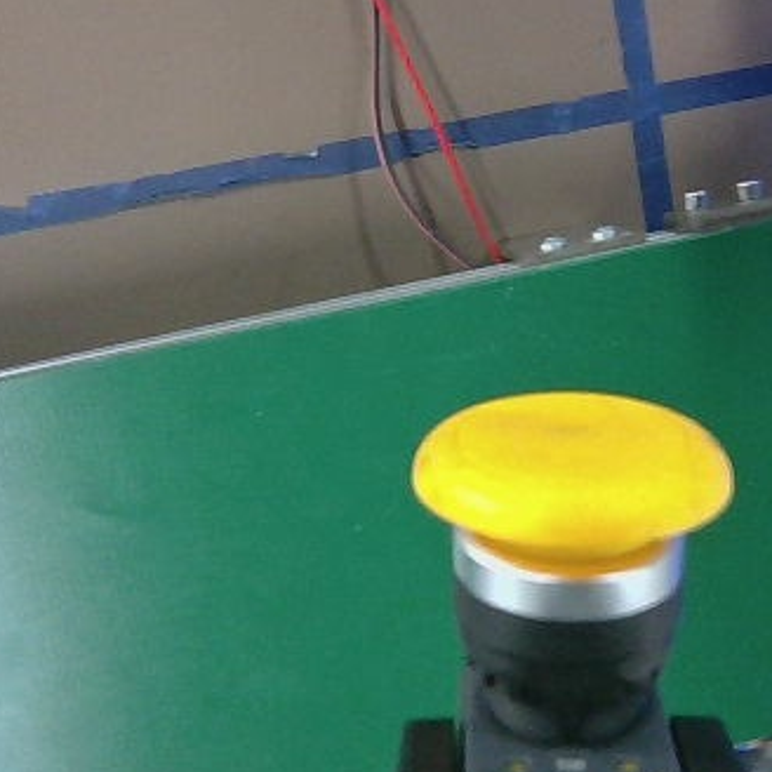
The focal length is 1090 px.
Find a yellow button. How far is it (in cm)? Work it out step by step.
Location: (573, 478)
Edges: (415, 483), (730, 483)
Apparent size = 730 - 415 = 315 px
Physical size: about 4.1 cm
Distance from the camera = focal length * physical size / apparent size = 1090 * 4.1 / 315 = 14.2 cm
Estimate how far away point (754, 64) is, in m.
0.355
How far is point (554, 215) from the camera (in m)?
0.357
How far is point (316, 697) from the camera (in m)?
0.303
